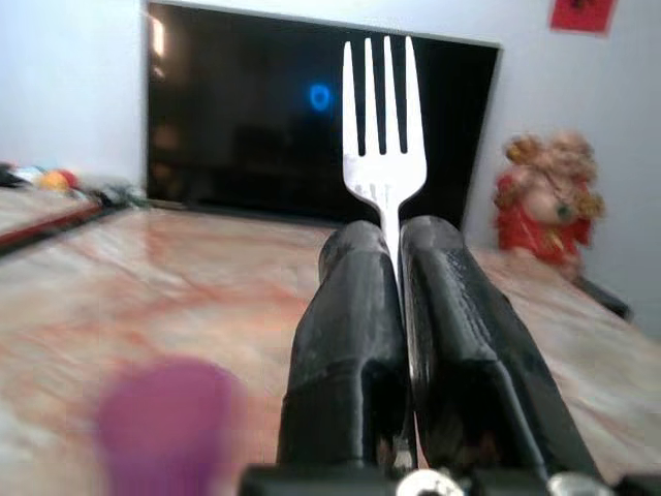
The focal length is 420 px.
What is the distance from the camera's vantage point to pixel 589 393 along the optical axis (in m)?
0.426

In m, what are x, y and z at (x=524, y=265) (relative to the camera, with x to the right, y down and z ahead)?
(0.408, 0.045, 0.875)

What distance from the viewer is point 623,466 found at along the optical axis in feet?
1.081

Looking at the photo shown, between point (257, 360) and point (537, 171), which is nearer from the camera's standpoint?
point (257, 360)

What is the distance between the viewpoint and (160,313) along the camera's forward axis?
0.477 m

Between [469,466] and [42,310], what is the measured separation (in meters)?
0.514

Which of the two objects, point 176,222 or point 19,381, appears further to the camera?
point 176,222

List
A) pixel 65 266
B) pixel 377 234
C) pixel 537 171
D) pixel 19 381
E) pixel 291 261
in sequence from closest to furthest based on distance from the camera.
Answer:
pixel 377 234, pixel 19 381, pixel 65 266, pixel 291 261, pixel 537 171

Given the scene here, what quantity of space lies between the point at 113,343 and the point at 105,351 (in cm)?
1.7

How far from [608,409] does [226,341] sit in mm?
390

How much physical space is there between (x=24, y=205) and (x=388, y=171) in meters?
0.993

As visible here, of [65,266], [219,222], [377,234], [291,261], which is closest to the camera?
[377,234]

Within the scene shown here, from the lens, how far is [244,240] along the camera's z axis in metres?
0.811

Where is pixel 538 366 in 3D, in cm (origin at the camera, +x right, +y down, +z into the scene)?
(3.5, 2.1, 7.0)

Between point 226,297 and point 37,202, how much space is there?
63.5 cm

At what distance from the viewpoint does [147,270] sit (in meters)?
0.590

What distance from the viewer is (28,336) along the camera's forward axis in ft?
1.316

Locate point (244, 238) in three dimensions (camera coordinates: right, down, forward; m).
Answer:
(-0.176, -0.012, 0.824)

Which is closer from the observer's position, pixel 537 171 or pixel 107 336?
pixel 107 336

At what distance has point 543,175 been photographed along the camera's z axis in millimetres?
1323

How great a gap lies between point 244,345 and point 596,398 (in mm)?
366

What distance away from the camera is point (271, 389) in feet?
1.209

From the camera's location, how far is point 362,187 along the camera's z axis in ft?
0.390
